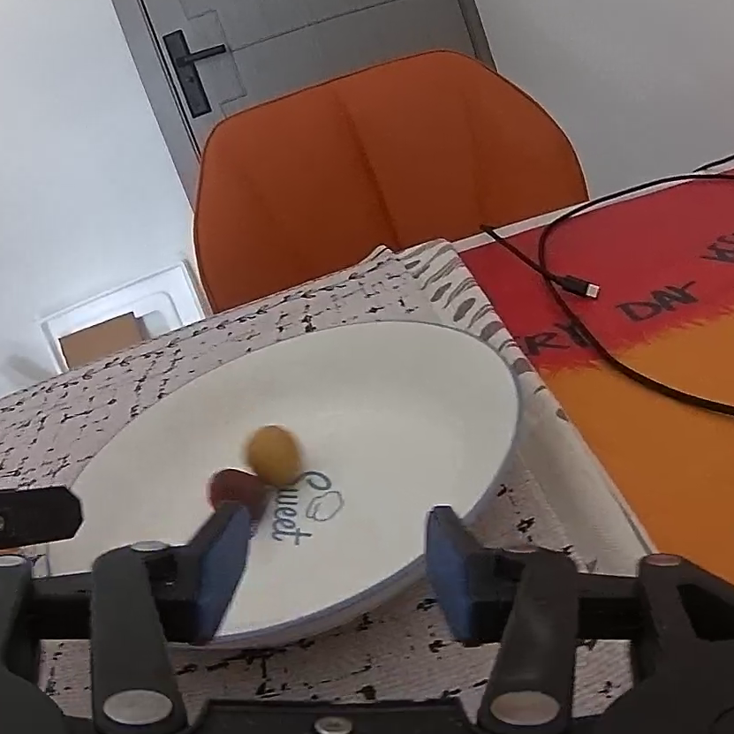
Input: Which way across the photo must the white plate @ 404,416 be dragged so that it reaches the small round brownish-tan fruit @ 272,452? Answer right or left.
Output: Left
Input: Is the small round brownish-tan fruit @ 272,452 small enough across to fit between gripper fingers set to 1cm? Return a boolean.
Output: False
